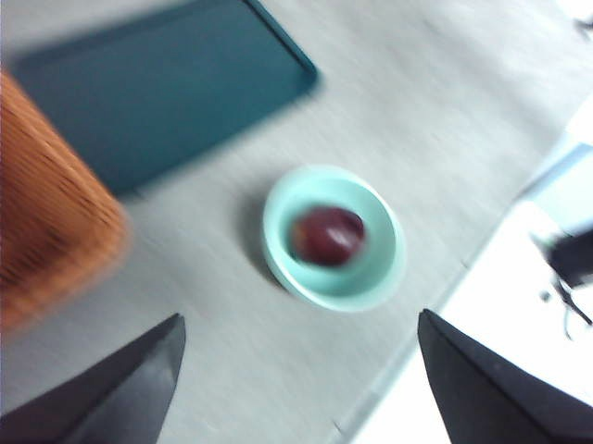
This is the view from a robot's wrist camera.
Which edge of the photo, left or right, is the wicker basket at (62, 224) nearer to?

left

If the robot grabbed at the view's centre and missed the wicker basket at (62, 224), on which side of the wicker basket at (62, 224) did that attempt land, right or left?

right

